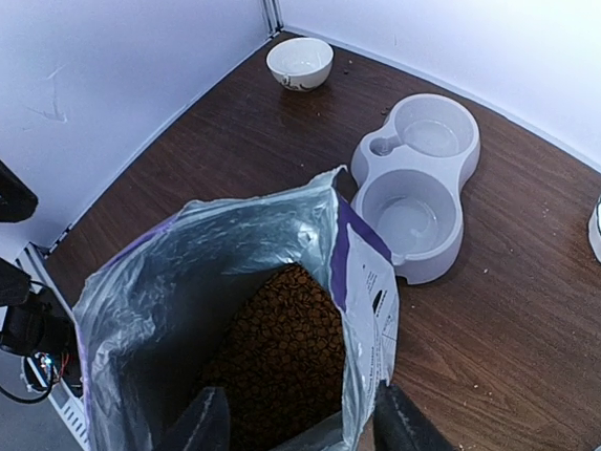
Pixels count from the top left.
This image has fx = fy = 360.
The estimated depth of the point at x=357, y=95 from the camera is 60cm.
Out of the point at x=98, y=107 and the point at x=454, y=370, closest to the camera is the point at x=454, y=370.
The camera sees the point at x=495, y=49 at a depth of 48cm.
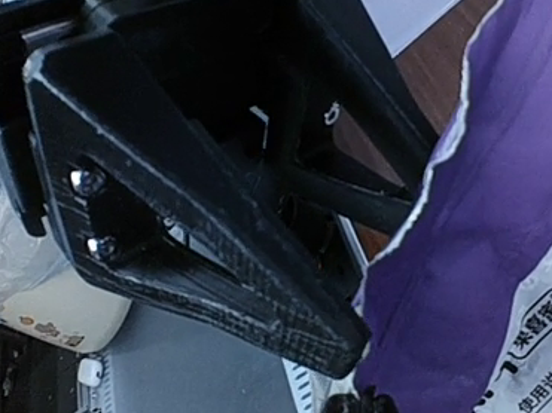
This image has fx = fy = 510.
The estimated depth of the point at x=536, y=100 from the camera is 9cm.
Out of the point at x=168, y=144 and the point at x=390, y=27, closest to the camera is the point at x=168, y=144.
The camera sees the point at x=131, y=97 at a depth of 9cm.
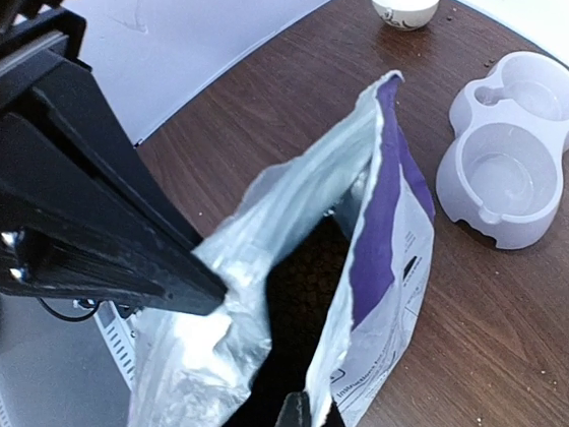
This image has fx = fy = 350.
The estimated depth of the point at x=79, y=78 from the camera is 8cm.
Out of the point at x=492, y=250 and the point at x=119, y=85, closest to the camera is the point at x=492, y=250.
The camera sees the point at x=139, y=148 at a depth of 55cm.
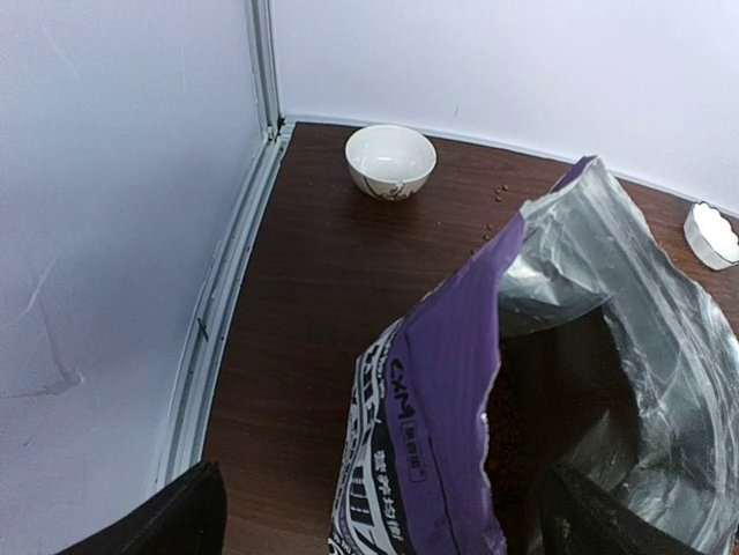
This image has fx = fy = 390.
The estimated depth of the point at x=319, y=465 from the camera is 35cm.
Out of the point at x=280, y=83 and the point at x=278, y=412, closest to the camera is the point at x=278, y=412.
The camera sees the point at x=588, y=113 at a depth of 55cm.
